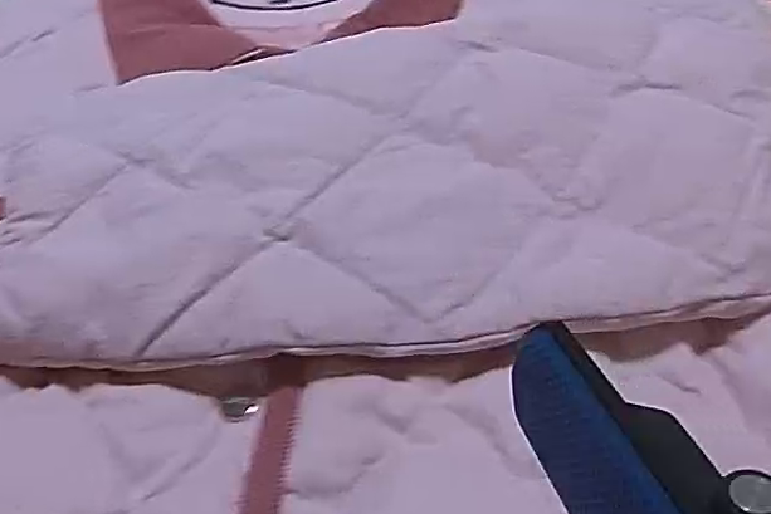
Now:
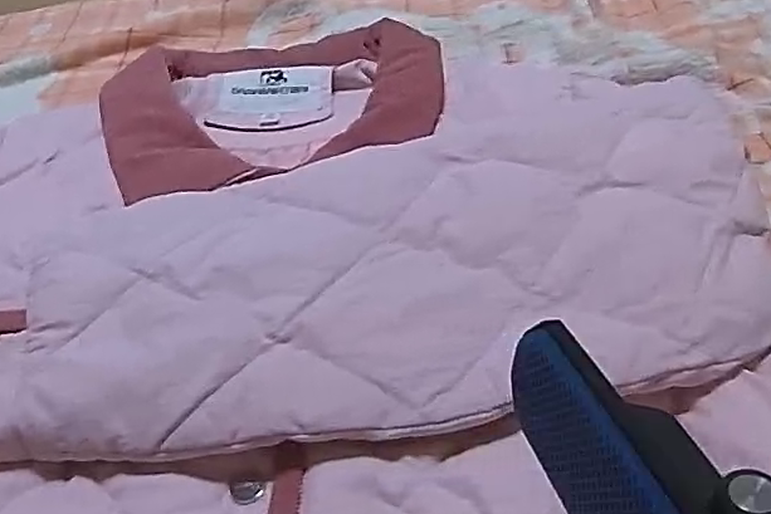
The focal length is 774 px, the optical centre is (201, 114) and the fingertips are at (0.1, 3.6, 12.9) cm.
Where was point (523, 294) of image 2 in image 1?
[548, 200]
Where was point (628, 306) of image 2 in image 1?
[661, 221]
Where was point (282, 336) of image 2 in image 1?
[281, 233]
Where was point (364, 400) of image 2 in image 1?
[368, 310]
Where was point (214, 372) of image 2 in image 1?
[203, 272]
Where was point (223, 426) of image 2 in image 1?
[211, 334]
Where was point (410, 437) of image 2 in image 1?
[419, 356]
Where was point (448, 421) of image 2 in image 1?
[462, 340]
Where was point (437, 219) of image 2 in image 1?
[456, 110]
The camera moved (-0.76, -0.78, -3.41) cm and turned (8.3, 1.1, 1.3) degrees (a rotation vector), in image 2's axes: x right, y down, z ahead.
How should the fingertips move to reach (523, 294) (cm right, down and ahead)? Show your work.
Same point in image 1: (548, 200)
Lens distortion: too large to triangulate
Depth: about 30.6 cm
Right of the camera: about 13.9 cm
Down from the camera: about 7.8 cm
From the fingertips = (right, down, depth) - fingertips = (13.9, 7.8, 30.6) - (0.1, 3.6, 12.9) = (13.8, 4.2, 17.7) cm
If I closed now, would that point be between the fingertips? no
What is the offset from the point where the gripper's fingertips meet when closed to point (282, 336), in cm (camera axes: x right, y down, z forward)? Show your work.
Same point in image 1: (281, 233)
Lens distortion: too large to triangulate
Depth: about 30.6 cm
Right of the camera: about 3.3 cm
Down from the camera: about 9.1 cm
From the fingertips = (right, down, depth) - fingertips = (3.3, 9.1, 30.6) - (0.1, 3.6, 12.9) = (3.2, 5.5, 17.7) cm
If I closed now, would that point be between the fingertips? no
